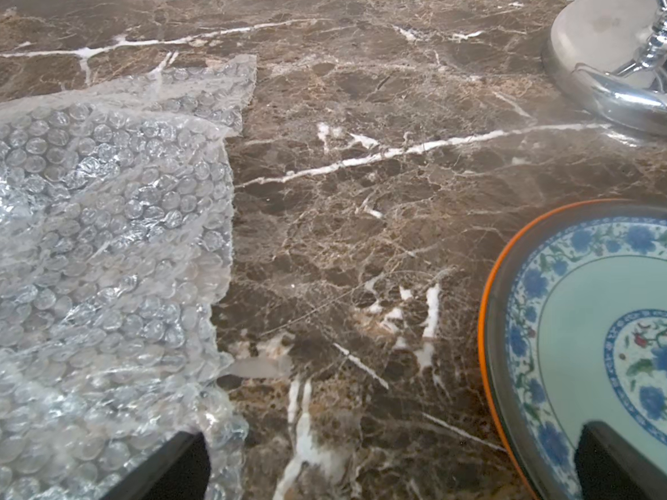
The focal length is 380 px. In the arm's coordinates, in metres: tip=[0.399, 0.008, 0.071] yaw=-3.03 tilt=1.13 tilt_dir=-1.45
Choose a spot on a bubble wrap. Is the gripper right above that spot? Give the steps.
Bubble wrap: at (39, 218)
Where the gripper would land: (393, 481)
Offset right in the picture ≈ -0.197 m
Offset up in the picture ≈ 0.113 m
Picture right, in the arm's axes = (cos(yaw), sin(yaw)) = (cos(-3.03), sin(-3.03)) = (-0.994, -0.111)
Picture up, in the arm's axes = (-sin(yaw), cos(yaw)) = (0.111, -0.994)
Move = offset right × picture right + offset up × picture up = -0.197 × (-0.994, -0.111) + 0.113 × (0.111, -0.994) = (0.208, -0.090) m
Goal = tip + move = (0.399, 0.008) + (0.208, -0.090) = (0.607, -0.082) m
Length of the move = √(0.208² + (-0.090)²) = 0.227 m
Lined up (within 0.02 m)? 0.227 ≥ 0.02, so no
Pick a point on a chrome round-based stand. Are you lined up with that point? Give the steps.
Chrome round-based stand: at (648, 57)
Where the gripper would land: (393, 481)
Offset right in the picture ≈ 0.170 m
Offset up in the picture ≈ 0.227 m
Picture right, in the arm's axes = (cos(yaw), sin(yaw)) = (cos(-3.03), sin(-3.03)) = (-0.994, -0.111)
Picture up, in the arm's axes = (-sin(yaw), cos(yaw)) = (0.111, -0.994)
Move = offset right × picture right + offset up × picture up = 0.170 × (-0.994, -0.111) + 0.227 × (0.111, -0.994) = (-0.144, -0.245) m
Goal = tip + move = (0.399, 0.008) + (-0.144, -0.245) = (0.255, -0.237) m
Length of the move = √((-0.144)² + (-0.245)²) = 0.284 m
Lined up (within 0.02 m)? 0.284 ≥ 0.02, so no
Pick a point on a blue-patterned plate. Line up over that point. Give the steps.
Blue-patterned plate: at (655, 324)
Where the gripper would land: (393, 481)
Offset right in the picture ≈ 0.108 m
Offset up in the picture ≈ 0.051 m
Picture right, in the arm's axes = (cos(yaw), sin(yaw)) = (cos(-3.03), sin(-3.03)) = (-0.994, -0.111)
Picture up, in the arm's axes = (-sin(yaw), cos(yaw)) = (0.111, -0.994)
Move = offset right × picture right + offset up × picture up = 0.108 × (-0.994, -0.111) + 0.051 × (0.111, -0.994) = (-0.102, -0.063) m
Goal = tip + move = (0.399, 0.008) + (-0.102, -0.063) = (0.297, -0.055) m
Length of the move = √((-0.102)² + (-0.063)²) = 0.120 m
Lined up to begin with (within 0.02 m)? 0.120 ≥ 0.02, so no
